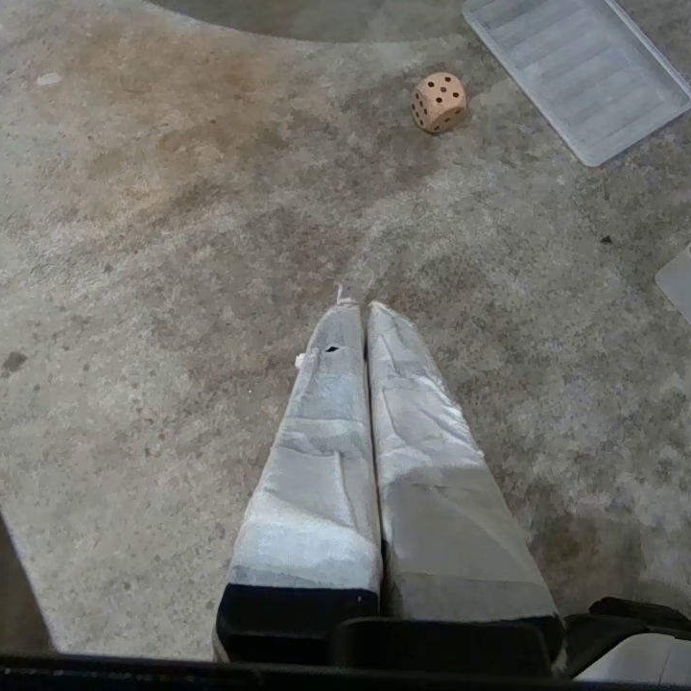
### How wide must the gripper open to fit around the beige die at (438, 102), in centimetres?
approximately 6.2 centimetres

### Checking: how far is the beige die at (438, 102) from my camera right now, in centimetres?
approximately 71.5 centimetres

